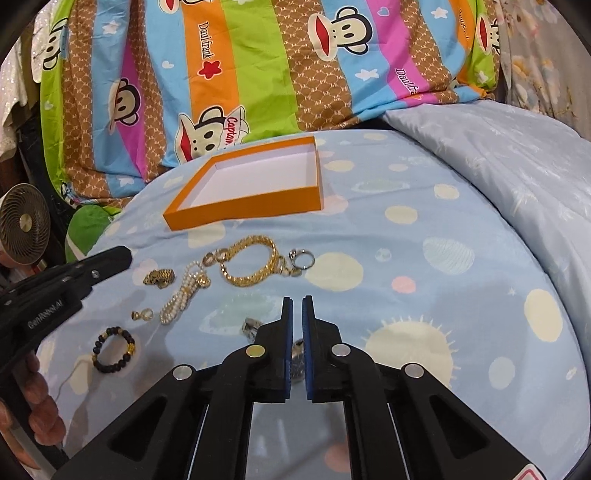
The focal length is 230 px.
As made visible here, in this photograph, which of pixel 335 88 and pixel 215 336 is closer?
pixel 215 336

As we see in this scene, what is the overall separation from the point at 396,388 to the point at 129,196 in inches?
31.13

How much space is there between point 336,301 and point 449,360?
95 millimetres

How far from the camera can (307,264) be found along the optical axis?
0.667 ft

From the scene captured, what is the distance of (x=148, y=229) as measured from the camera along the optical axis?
1.072 feet

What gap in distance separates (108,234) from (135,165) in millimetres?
355

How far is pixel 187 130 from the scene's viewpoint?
0.527 m

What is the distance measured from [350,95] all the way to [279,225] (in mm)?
438

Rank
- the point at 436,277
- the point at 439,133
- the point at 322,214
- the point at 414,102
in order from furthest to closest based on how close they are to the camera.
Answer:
the point at 414,102
the point at 439,133
the point at 322,214
the point at 436,277

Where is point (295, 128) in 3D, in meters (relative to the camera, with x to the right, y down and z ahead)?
(0.000, -0.268, 0.520)

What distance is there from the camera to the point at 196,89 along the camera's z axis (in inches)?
19.68

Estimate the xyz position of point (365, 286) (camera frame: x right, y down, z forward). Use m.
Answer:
(0.054, 0.036, 0.174)

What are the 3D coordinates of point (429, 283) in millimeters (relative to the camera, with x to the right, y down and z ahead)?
(105, 34, 161)

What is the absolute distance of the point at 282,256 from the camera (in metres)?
0.214

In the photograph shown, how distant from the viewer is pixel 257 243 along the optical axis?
0.239 meters

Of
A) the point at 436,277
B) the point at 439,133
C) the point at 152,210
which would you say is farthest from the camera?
the point at 152,210

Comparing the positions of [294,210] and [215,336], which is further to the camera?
[294,210]

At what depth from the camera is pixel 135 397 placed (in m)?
0.126

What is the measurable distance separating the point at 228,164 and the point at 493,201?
44.8 centimetres

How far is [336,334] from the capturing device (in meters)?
0.088

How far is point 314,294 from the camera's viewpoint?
0.179 metres

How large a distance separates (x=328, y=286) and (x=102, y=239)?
0.451m
